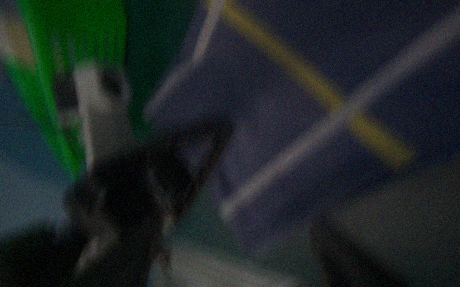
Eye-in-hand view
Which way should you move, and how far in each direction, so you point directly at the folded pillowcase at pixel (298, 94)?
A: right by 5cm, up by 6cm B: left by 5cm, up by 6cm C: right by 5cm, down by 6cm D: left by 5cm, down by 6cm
A
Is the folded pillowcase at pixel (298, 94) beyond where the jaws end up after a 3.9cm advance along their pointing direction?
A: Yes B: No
A
